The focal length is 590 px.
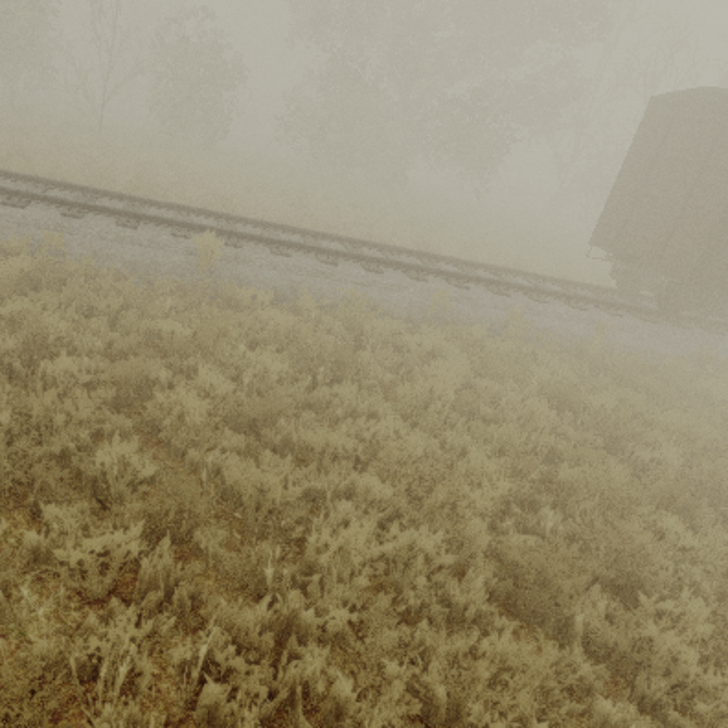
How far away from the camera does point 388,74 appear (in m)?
26.2

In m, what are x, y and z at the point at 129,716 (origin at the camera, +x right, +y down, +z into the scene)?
(-1.30, 1.94, 3.12)

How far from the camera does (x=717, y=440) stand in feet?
29.3

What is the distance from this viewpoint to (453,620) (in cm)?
488

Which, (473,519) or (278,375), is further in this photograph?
(278,375)

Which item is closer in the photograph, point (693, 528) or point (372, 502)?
point (372, 502)

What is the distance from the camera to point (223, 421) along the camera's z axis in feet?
21.2

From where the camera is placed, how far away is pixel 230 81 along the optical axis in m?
25.5

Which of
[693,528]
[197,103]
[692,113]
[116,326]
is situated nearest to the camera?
[693,528]

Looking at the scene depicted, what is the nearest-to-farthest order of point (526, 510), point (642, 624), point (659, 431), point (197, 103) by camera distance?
point (642, 624), point (526, 510), point (659, 431), point (197, 103)

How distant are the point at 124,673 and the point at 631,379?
9.97m

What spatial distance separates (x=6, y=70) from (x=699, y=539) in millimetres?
30603

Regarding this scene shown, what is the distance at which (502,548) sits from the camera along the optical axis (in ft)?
16.2

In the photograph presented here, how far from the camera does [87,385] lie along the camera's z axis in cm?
642

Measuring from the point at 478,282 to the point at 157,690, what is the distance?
11.3 m

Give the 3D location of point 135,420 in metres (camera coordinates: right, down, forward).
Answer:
(-2.39, 0.58, 5.85)

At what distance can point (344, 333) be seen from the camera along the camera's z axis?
9639 millimetres

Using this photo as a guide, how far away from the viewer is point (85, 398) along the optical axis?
5.55m

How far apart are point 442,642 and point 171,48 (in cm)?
2766

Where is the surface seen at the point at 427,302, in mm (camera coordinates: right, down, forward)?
(1168, -1211, 11787)

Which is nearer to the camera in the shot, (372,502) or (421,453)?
(372,502)

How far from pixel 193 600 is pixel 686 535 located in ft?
16.3

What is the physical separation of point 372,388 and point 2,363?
4629 mm
